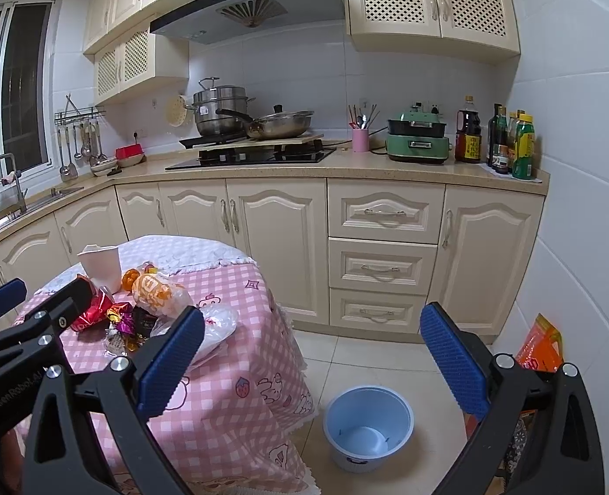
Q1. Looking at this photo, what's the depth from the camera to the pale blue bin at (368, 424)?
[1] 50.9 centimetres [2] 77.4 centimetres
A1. [2] 77.4 centimetres

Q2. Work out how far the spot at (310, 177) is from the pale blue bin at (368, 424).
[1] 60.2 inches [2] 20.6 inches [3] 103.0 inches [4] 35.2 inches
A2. [4] 35.2 inches

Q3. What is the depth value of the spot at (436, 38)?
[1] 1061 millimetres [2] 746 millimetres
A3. [2] 746 millimetres

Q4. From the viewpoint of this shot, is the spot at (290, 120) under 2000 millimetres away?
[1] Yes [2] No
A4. [1] Yes

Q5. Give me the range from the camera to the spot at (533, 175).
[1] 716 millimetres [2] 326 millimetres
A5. [1] 716 millimetres

